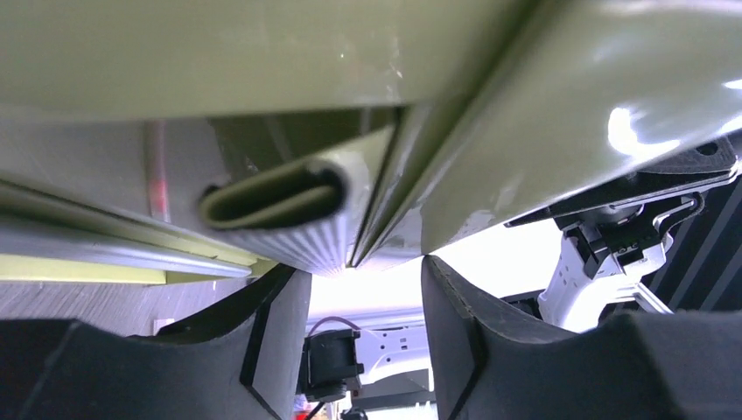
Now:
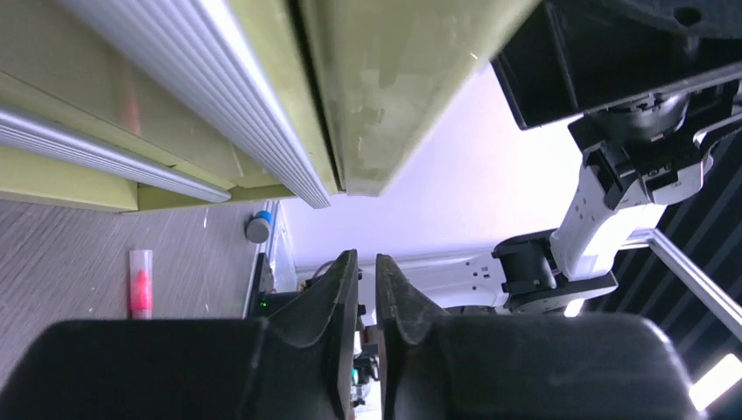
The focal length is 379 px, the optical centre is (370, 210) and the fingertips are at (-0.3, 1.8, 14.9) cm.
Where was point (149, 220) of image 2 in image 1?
[169, 290]
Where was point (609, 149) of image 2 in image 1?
[584, 227]
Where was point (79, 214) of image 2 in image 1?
[117, 290]
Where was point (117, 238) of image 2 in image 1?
[145, 308]
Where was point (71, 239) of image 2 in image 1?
[111, 313]
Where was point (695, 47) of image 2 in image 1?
[633, 176]
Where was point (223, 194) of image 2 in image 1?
[245, 271]
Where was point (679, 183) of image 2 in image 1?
[645, 259]
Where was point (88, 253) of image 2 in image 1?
[123, 324]
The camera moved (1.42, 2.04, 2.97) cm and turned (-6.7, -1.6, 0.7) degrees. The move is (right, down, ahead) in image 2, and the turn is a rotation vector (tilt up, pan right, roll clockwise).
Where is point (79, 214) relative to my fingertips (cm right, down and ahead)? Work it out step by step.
In image 1: (117, 290)
Lens distortion: small
Corrected for the turn = (117, 290) rotated by (6.7, 1.6, -0.7) degrees = (137, 247)
Shift in x = 137 − 79 = 58 px
Pixels from centre = 137 − 370 = -233 px
Depth = (focal length × move right − pixels from centre × move ahead) ÷ shift = (379 × 1.42 − (-233) × 2.97) ÷ 58 = (538.18 − (-692.01)) ÷ 58 = 1230.19 ÷ 58 = 21.2 cm
Right of the camera ≈ -16.5 cm
Down from the camera ≈ 0.2 cm
Offset = (right, down, depth) − fingertips = (-16.5, 0.2, 21.2) − (-0.3, 1.8, 14.9) = (-16.2, -1.6, 6.3) cm
If I closed now, would that point be between the fingertips? no
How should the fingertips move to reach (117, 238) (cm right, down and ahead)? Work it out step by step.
In image 1: (145, 308)
Lens distortion: small
Corrected for the turn = (145, 308) rotated by (6.7, 1.6, -0.7) degrees = (165, 263)
Shift in x = 165 − 117 = 48 px
Pixels from centre = 165 − 370 = -205 px
Depth = (focal length × move right − pixels from centre × move ahead) ÷ shift = (379 × 1.42 − (-205) × 2.97) ÷ 48 = (538.18 − (-608.85)) ÷ 48 = 1147.03 ÷ 48 = 23.9 cm
Right of the camera ≈ -16.1 cm
Down from the camera ≈ 1.8 cm
Offset = (right, down, depth) − fingertips = (-16.1, 1.8, 23.9) − (-0.3, 1.8, 14.9) = (-15.8, 0.0, 9.0) cm
If I closed now, would that point be between the fingertips? no
